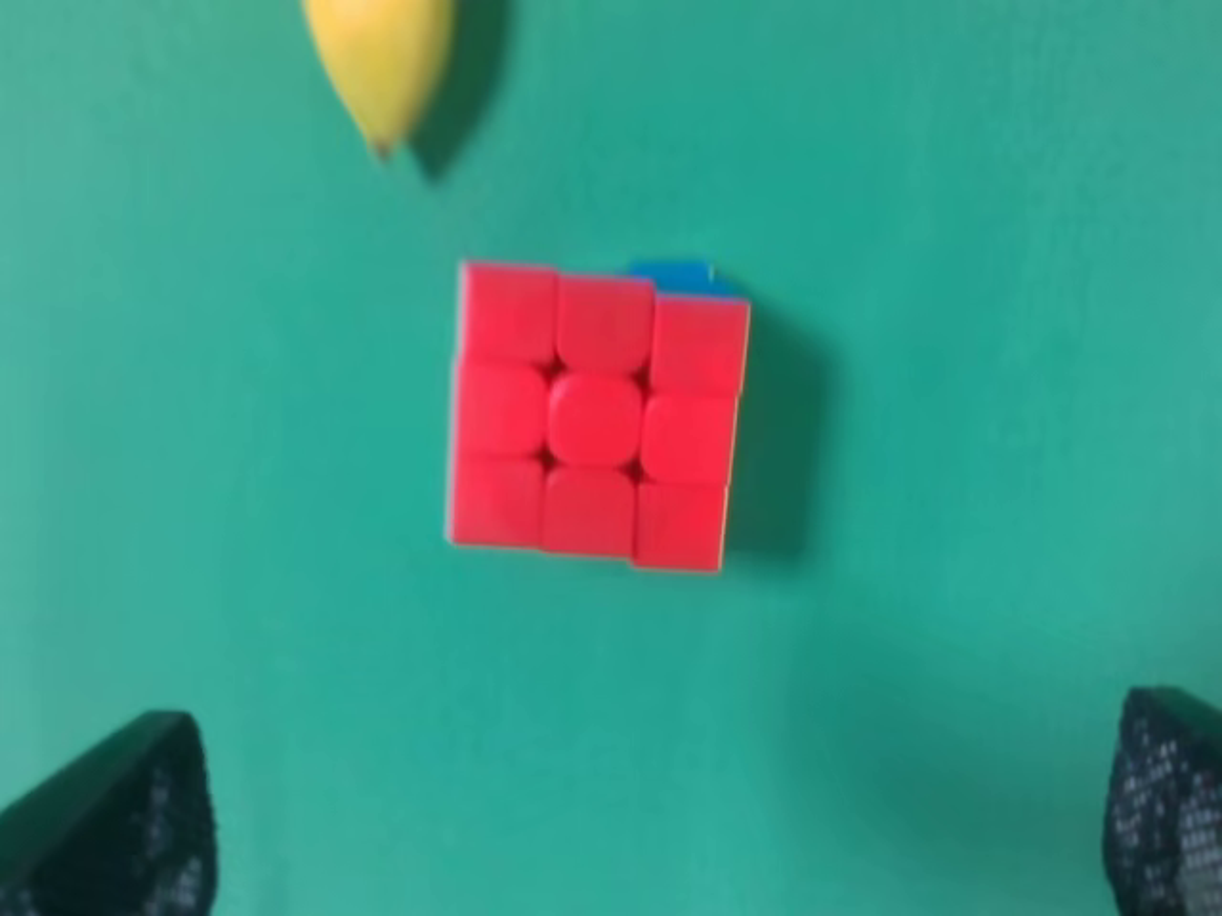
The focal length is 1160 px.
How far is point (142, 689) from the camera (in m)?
0.310
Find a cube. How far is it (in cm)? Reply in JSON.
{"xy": [596, 418], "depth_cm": 24.0}
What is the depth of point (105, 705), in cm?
31.0
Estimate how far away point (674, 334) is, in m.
0.237
